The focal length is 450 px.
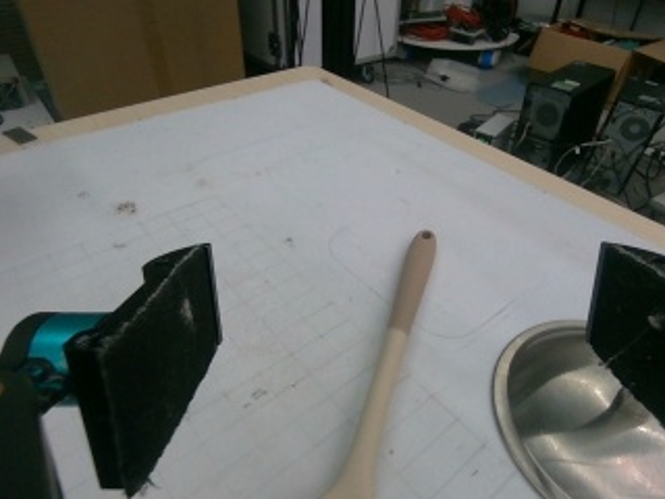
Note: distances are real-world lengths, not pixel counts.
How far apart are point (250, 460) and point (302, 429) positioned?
0.032 meters

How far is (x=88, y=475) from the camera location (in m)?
0.235

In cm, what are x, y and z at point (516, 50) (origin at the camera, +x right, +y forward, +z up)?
(118.4, 283.3, 127.8)

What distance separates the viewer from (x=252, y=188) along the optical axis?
0.446 m

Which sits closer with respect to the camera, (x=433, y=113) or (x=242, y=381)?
(x=242, y=381)

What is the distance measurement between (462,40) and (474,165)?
2517 millimetres

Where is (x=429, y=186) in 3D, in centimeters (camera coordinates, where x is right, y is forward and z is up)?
(9.8, 45.1, 6.4)

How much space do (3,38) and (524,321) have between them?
2551 millimetres

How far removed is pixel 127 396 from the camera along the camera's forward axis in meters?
0.062

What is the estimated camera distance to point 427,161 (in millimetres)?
490

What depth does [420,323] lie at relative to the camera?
312 mm

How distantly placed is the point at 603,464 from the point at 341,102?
512 millimetres

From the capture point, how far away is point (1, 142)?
20.36 inches

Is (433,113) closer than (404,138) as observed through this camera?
No

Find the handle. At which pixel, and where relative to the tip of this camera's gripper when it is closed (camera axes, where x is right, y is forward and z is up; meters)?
(397, 333), offset (0.027, 0.171, -0.047)

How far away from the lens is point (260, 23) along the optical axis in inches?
84.02

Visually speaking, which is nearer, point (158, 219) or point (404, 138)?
point (158, 219)

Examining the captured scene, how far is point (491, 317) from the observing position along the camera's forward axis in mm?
317
